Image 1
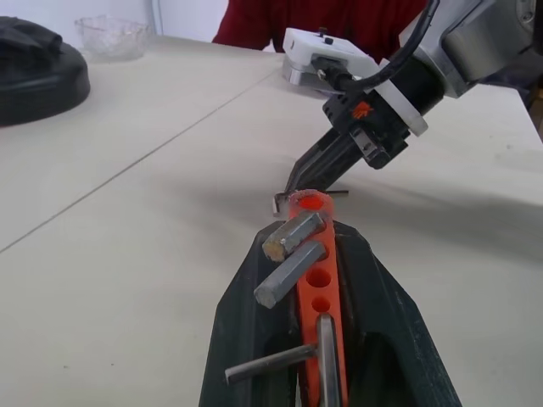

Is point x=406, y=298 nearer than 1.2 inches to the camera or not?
No.
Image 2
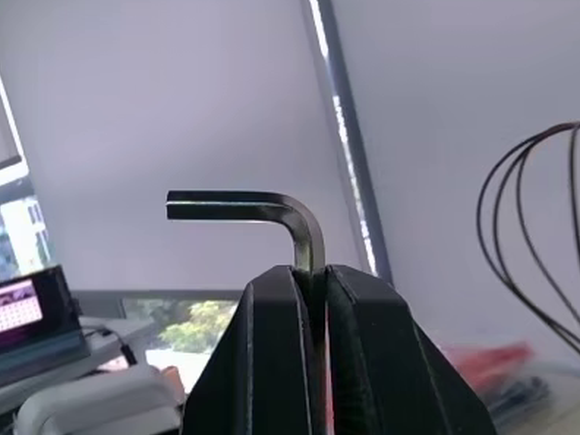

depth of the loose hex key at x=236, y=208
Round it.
~4 inches.
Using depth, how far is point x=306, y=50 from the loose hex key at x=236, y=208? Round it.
~34 inches.
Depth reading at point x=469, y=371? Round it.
~23 inches.
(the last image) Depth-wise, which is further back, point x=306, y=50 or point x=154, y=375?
Point x=306, y=50.
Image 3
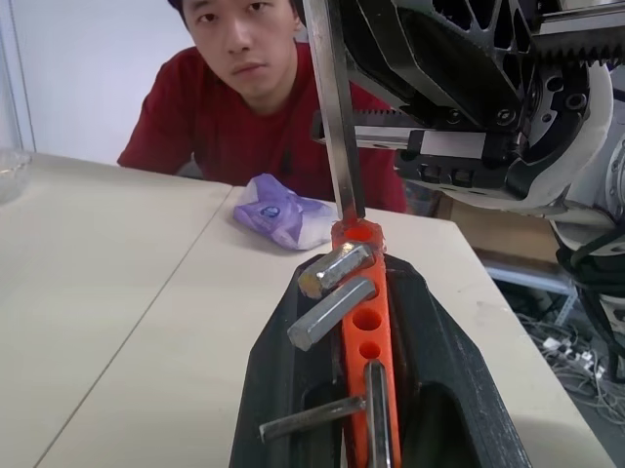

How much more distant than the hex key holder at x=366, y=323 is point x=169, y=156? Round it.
~26 inches.
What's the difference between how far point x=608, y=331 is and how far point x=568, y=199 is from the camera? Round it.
~3 inches.
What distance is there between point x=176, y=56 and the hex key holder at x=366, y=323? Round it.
~30 inches.
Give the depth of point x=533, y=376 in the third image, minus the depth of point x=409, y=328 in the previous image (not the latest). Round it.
11 inches.
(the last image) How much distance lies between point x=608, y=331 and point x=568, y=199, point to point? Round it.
~5 inches.
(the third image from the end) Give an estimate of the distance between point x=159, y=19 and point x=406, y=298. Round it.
~44 inches.
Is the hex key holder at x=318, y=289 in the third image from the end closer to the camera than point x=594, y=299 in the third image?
Yes.
